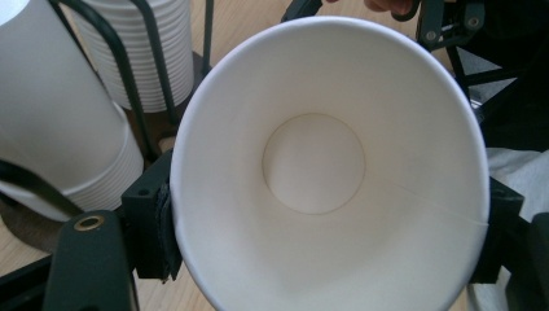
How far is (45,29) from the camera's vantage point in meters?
0.105

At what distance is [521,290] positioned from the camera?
5.6 cm

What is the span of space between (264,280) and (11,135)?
4.72 inches

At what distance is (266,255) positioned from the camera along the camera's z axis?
0.080 metres

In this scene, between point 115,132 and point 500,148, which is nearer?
point 115,132

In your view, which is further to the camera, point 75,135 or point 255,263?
point 75,135

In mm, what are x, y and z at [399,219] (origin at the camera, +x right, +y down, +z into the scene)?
(34, 18, 77)

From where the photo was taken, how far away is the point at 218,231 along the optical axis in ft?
0.242

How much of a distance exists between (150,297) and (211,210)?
0.151 m

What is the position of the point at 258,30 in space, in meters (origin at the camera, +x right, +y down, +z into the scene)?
(-0.020, -0.150, 0.336)

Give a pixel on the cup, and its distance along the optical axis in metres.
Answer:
(324,169), 0.105 metres

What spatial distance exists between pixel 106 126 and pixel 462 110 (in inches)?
6.36

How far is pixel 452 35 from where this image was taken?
0.170m

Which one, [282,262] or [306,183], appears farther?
[306,183]

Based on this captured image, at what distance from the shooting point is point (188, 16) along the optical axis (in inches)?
7.81

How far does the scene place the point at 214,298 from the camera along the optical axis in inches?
2.45

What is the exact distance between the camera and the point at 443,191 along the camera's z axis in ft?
0.226

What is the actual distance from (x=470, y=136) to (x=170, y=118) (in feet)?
0.707
